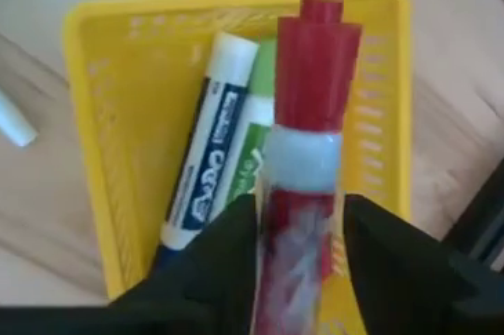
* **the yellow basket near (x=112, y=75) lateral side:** Left
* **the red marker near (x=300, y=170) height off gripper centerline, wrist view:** Up by 17 mm
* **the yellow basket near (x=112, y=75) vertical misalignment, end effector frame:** Up by 14 mm
